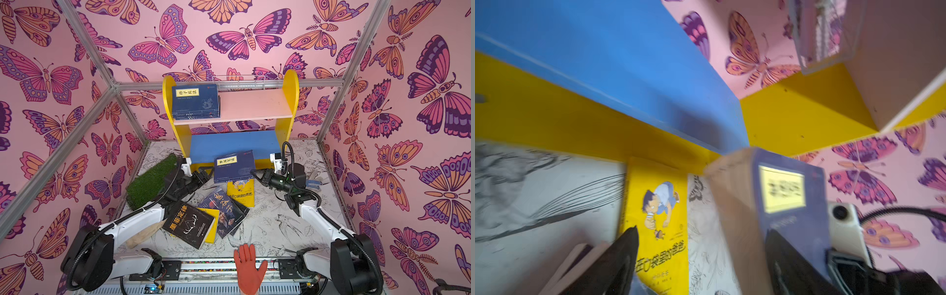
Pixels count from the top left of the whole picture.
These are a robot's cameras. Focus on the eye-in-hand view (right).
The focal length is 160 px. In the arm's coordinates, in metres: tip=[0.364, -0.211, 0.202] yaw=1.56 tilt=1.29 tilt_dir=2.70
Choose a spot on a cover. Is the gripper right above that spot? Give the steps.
Cover: at (780, 188)
Where the gripper would land: (554, 252)
Error right in the image ≈ 0.046 m
Error up in the image ≈ 0.032 m
Image right, in the arm's axes = (cos(yaw), sin(yaw)) = (cos(1.56), sin(1.56)) = (0.011, 1.000)
Image up, in the arm's axes = (-sin(yaw), cos(yaw)) = (-1.000, 0.011)
Move = error right × image right + error up × image up = 0.046 × (0.011, 1.000) + 0.032 × (-1.000, 0.011) = (-0.031, 0.046) m
New position = tip + move = (0.364, -0.211) + (-0.031, 0.046) = (0.333, -0.165) m
Distance to move = √((-0.031)² + 0.046²) = 0.055 m
Lined up (within 0.02 m)? 0.055 ≥ 0.02, so no
